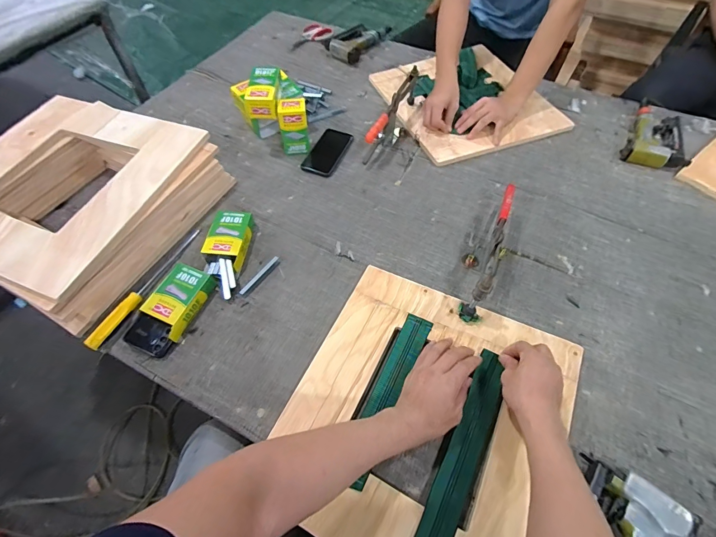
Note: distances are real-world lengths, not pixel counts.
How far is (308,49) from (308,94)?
0.938ft

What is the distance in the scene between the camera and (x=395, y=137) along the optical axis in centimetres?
94.3

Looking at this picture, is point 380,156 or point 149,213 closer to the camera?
point 149,213

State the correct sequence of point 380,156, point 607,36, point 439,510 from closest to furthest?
point 439,510
point 380,156
point 607,36

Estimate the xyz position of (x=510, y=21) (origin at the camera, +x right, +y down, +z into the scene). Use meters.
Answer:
(0.475, -0.771, 1.130)

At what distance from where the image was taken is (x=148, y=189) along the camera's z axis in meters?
0.70

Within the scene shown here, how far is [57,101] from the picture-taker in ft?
2.72

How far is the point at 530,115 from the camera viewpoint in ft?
3.17

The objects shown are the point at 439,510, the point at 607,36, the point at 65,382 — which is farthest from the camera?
the point at 607,36

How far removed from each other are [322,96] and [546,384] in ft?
2.94

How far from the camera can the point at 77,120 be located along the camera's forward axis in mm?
824

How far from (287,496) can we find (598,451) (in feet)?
1.54

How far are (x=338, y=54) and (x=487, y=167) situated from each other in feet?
2.02

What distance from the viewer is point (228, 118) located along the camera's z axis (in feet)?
3.29

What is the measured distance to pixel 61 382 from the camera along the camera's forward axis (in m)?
1.14

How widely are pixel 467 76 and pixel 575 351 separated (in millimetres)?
836

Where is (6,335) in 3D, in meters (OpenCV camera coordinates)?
(-1.154, 0.219, 1.187)

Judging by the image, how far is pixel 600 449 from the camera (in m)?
0.55

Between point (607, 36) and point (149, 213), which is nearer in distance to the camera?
point (149, 213)

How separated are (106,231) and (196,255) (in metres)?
0.16

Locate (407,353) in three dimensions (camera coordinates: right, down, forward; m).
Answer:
(0.084, 0.144, 0.616)

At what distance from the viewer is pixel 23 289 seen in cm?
61.0

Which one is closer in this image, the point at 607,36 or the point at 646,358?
the point at 646,358
